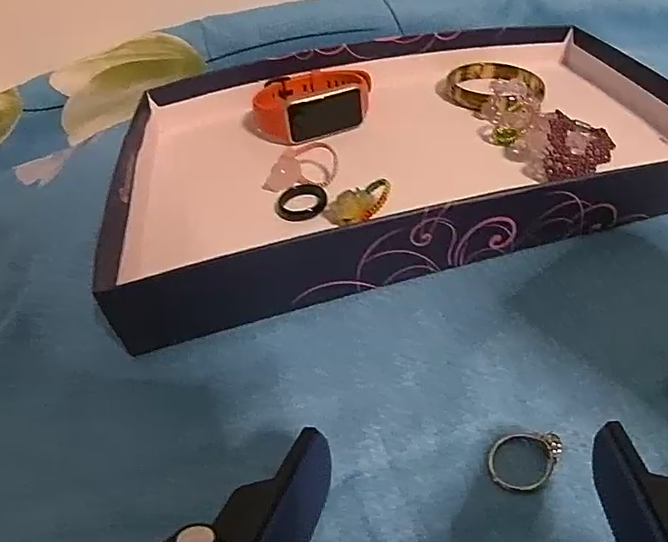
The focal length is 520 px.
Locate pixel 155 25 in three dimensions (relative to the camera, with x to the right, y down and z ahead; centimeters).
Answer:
(-14.8, -18.8, 35.7)

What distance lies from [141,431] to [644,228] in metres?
0.212

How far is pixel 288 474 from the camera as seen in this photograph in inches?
3.80

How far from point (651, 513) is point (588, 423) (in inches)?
2.79

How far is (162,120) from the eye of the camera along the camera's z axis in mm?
306

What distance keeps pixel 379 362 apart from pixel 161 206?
14.4cm

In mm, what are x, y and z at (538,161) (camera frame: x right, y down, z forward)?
(98, -55, 237)

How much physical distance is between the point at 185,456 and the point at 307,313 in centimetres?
6.6

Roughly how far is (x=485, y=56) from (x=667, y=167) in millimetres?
181

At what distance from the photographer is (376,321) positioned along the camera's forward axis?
0.579ft

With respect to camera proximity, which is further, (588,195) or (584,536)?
(588,195)

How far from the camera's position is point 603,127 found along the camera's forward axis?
261mm

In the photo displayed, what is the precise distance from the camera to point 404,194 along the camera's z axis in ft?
0.749

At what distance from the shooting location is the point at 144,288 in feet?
0.533

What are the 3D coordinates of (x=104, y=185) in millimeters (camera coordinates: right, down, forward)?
(-132, -49, 272)

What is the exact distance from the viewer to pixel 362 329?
175 mm

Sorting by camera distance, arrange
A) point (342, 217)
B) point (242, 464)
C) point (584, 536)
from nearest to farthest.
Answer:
point (584, 536) → point (242, 464) → point (342, 217)

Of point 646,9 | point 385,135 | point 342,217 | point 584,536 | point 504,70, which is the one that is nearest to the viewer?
point 584,536

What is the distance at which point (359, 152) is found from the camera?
259 millimetres

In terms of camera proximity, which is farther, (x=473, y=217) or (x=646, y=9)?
(x=646, y=9)

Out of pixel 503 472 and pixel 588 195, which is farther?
pixel 588 195

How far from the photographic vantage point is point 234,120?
0.304 metres

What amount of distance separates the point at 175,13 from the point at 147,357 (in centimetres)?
29.4
